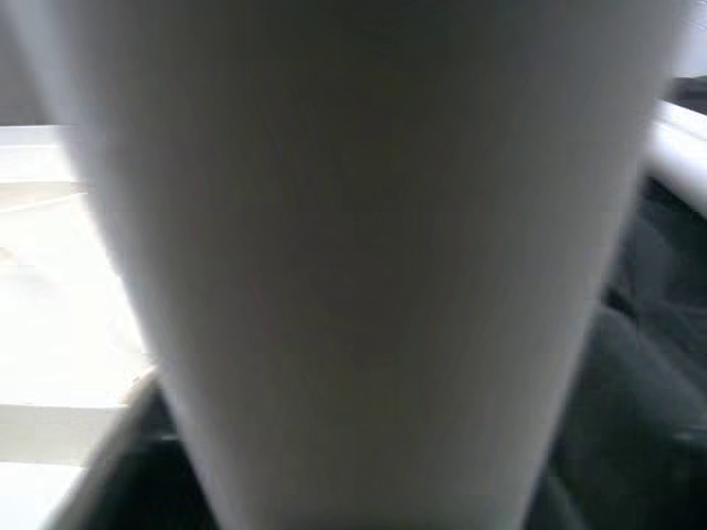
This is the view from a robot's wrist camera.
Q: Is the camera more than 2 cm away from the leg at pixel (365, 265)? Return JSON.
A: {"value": true}
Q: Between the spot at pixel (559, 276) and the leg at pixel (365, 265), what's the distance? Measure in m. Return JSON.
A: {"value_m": 0.025}
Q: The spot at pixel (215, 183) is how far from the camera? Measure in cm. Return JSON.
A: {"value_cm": 4.4}
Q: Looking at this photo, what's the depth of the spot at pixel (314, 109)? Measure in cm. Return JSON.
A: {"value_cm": 3.8}
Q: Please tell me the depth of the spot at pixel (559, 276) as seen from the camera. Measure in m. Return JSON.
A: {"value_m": 0.053}
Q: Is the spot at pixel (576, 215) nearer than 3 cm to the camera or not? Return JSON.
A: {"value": false}
